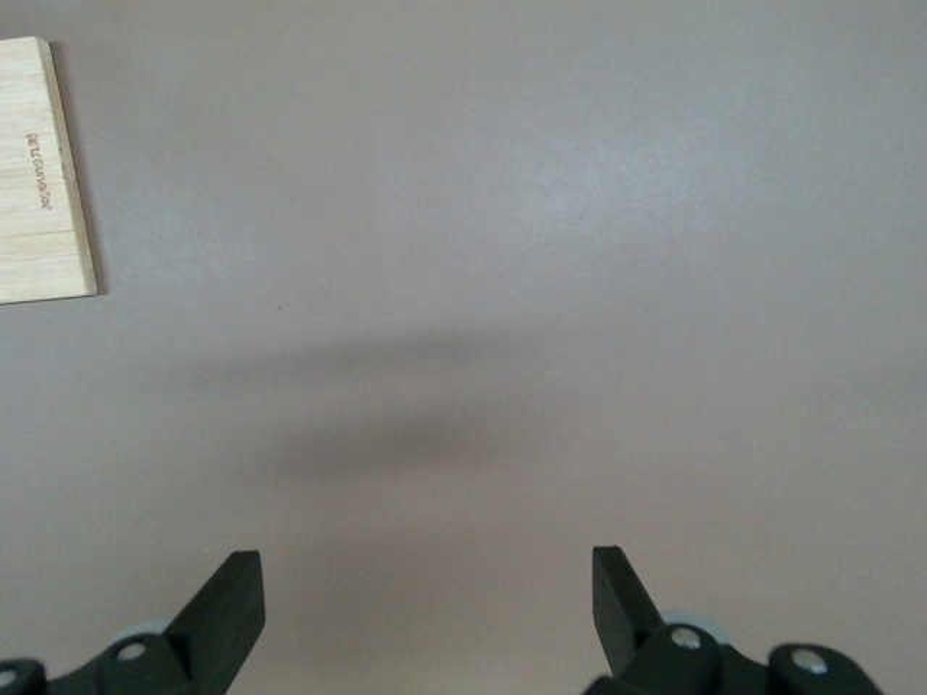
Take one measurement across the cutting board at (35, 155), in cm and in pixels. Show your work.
Physical span ≈ 23.8 cm
Endpoints: (25, 38), (48, 299)
Apparent span = sqrt((48 - 25)^2 + (299 - 38)^2) = 262 px
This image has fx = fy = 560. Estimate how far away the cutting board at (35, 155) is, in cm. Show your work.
Depth = focal length * physical span / apparent span = 560 * 23.8 / 262 = 50.9 cm
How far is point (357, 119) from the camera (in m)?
0.513
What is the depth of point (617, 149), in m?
0.499
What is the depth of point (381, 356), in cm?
55.0
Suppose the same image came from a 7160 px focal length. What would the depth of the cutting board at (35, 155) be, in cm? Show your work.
Depth = focal length * physical span / apparent span = 7160 * 23.8 / 262 = 650.4 cm
